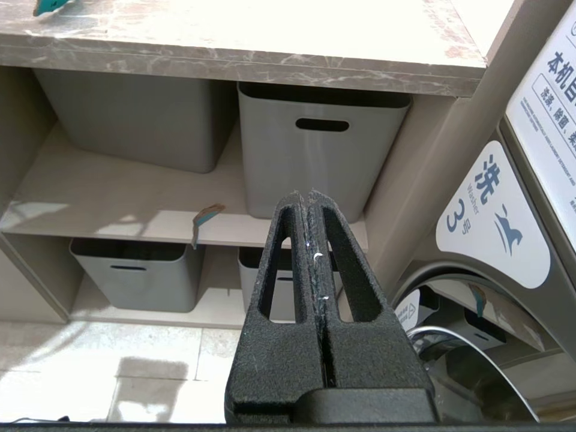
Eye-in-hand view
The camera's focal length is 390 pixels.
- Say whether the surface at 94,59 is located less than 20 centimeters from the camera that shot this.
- no
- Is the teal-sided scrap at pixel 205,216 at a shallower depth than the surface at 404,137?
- no
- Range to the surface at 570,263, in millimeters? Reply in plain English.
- In camera coordinates, the surface at 570,263 has a depth of 266 millimeters.
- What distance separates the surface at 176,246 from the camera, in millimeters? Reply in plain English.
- Relative to the camera, the surface at 176,246 sits at a depth of 993 millimeters.
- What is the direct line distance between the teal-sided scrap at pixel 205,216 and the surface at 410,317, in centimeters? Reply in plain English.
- The straight-line distance between the teal-sided scrap at pixel 205,216 and the surface at 410,317 is 43.3 centimeters.
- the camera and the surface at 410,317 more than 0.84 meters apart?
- no
